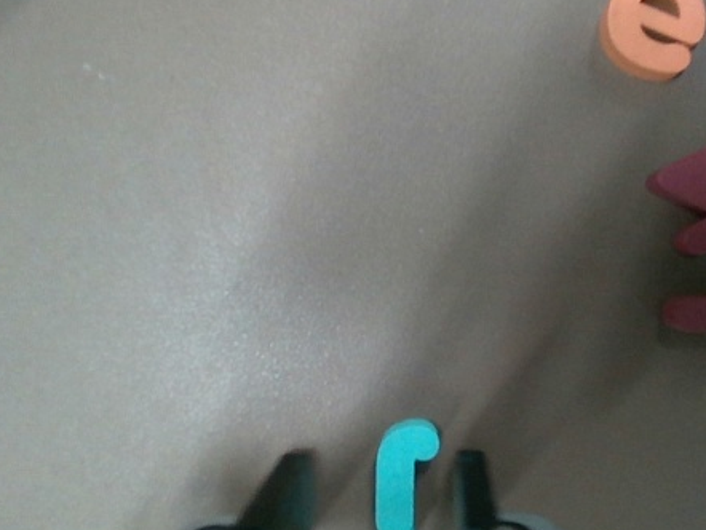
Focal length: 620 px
Judging from the image, how far is the point at [401, 238] from the point at [382, 253] in mm? Roughly is fine. 6
Depth estimate for the point at [620, 519], please. (in mm) Roughly is fine. 154
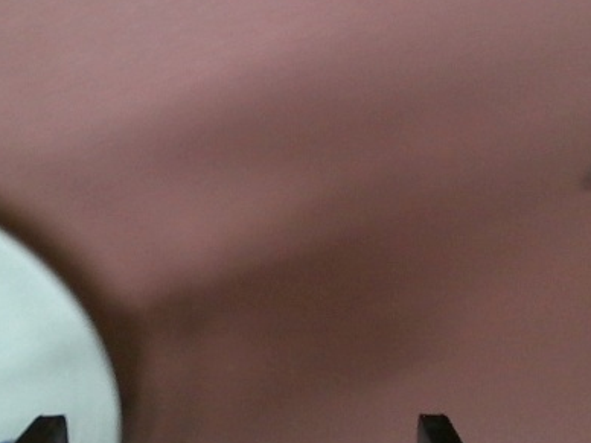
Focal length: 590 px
Judging from the image, how far is the point at [360, 361] from the point at [261, 63] in mm? Roughly is fine. 140
Depth estimate for the point at [261, 63], please. (in mm) Roughly is fine. 234
